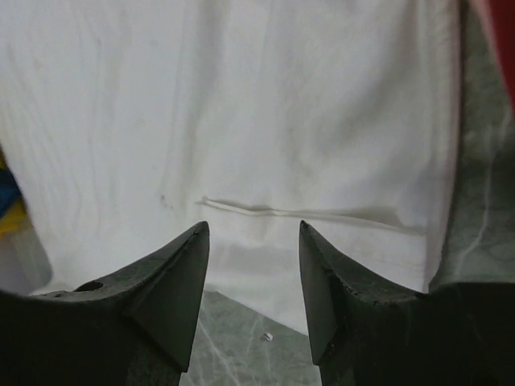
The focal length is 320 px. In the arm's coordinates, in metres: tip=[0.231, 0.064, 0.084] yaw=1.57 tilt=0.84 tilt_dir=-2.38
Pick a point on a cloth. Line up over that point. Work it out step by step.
Cloth: pixel (253, 117)
Spot straight below the gripper: (325, 192)
Gap right in the picture ≈ -0.057 m
Gap up in the picture ≈ 0.045 m
Picture right, in the arm's axes = (cos(yaw), sin(yaw)) = (cos(1.57), sin(1.57)) = (0.001, 1.000)
Picture up, in the arm's axes = (-sin(yaw), cos(yaw)) = (-1.000, 0.001)
Move = gap right × picture right + gap up × picture up = -0.057 × (0.001, 1.000) + 0.045 × (-1.000, 0.001) = (-0.045, -0.057) m
Goal = tip + move = (0.231, 0.064) + (-0.045, -0.057) = (0.186, 0.007) m
Length of the move = √((-0.045)² + (-0.057)²) = 0.073 m
Lined up already (within 0.02 m)? 0.073 ≥ 0.02, so no
